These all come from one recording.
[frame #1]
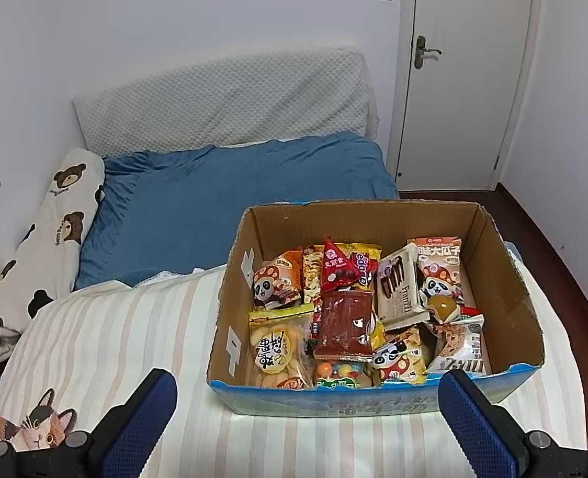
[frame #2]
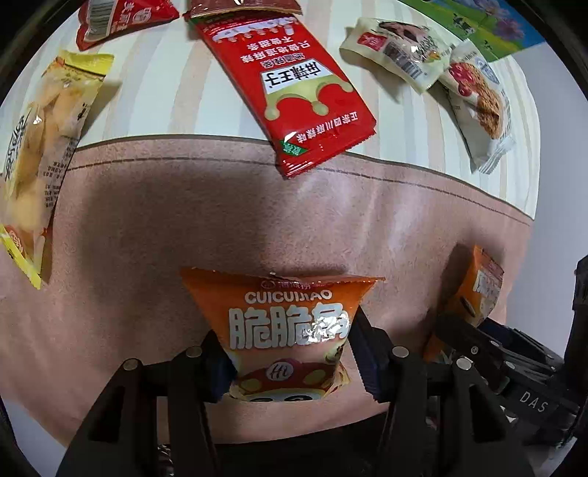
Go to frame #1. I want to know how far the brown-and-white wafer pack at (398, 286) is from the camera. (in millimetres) ~400 mm
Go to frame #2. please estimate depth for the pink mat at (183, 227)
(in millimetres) ~94 mm
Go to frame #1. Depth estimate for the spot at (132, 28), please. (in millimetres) ~1199 mm
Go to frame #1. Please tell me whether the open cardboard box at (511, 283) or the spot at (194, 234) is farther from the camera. The spot at (194, 234)
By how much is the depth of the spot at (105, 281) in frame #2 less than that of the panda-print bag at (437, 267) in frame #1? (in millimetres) 327 mm
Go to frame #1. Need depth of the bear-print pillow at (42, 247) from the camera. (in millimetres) ~966 mm
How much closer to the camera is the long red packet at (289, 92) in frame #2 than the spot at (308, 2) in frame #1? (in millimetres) 1156 mm
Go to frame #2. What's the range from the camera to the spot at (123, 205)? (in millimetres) ~82 mm
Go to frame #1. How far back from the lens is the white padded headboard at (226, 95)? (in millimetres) ~1473 mm
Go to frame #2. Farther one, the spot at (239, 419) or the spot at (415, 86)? The spot at (239, 419)
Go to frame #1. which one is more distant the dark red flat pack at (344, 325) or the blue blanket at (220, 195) The blue blanket
